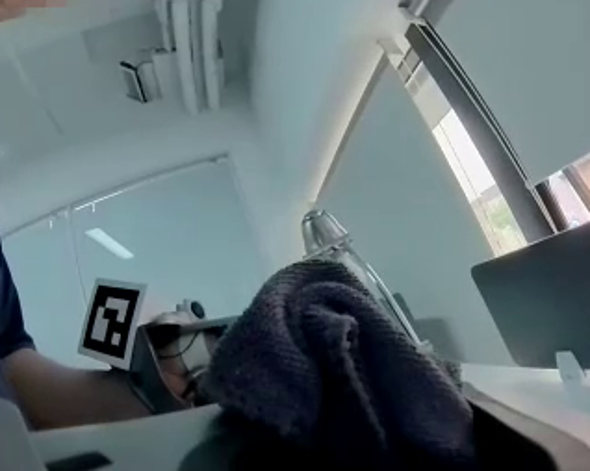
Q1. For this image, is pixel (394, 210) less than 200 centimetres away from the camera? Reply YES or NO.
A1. YES

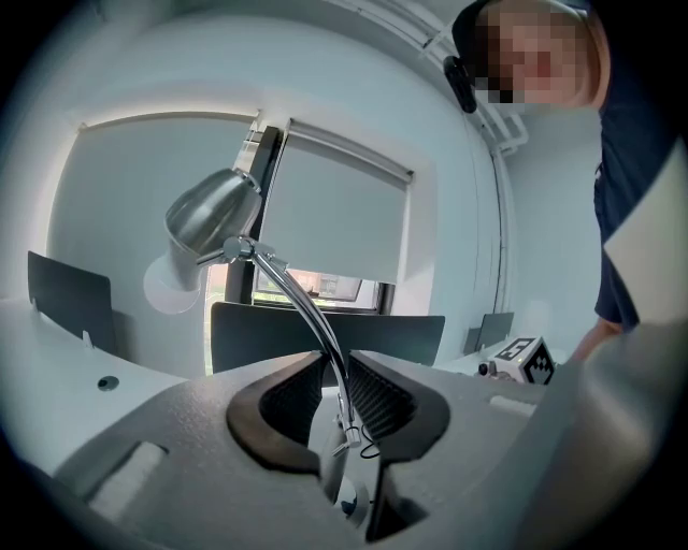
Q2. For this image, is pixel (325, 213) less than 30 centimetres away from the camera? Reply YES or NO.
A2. NO

